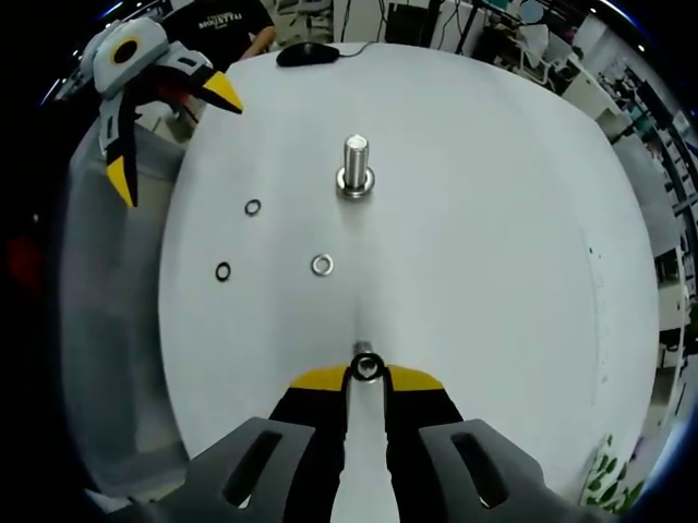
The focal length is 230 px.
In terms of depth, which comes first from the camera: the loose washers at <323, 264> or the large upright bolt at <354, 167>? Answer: The large upright bolt
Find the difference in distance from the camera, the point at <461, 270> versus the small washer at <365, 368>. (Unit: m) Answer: Approximately 0.077 m
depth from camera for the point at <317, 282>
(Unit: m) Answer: Approximately 0.193 m
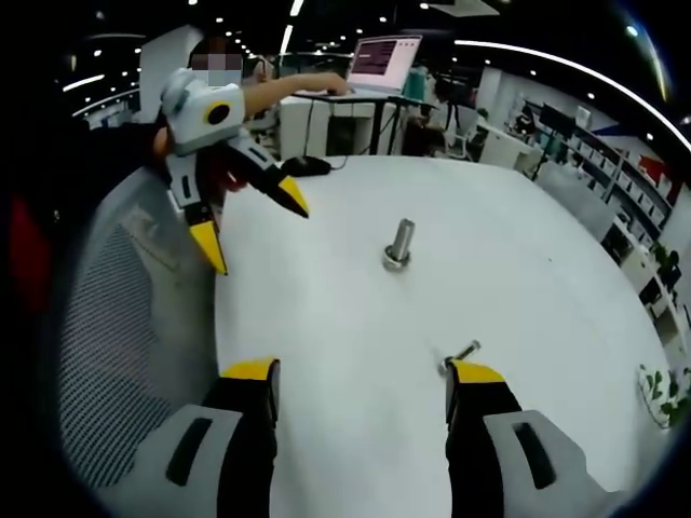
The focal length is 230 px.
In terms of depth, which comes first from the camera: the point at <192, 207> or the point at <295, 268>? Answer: The point at <192, 207>
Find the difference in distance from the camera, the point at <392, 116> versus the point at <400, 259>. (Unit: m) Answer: Approximately 1.481 m
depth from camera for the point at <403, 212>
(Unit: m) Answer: Approximately 0.390 m
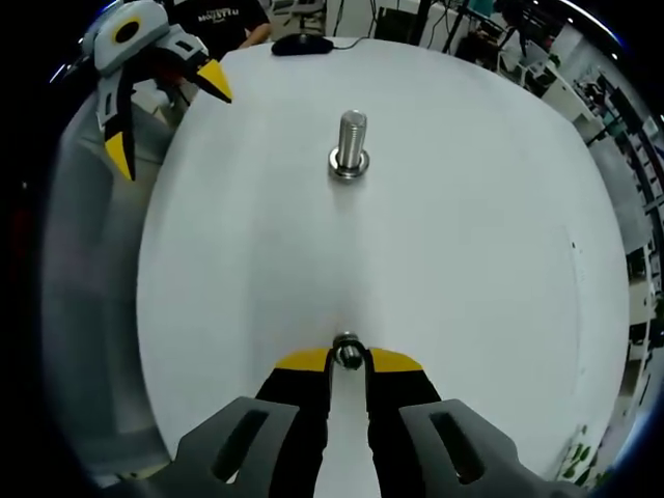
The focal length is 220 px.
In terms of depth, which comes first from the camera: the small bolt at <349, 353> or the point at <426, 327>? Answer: The small bolt at <349, 353>
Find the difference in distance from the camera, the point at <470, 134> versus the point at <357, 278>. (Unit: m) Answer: Approximately 0.054 m
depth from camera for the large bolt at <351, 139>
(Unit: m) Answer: Approximately 0.141 m
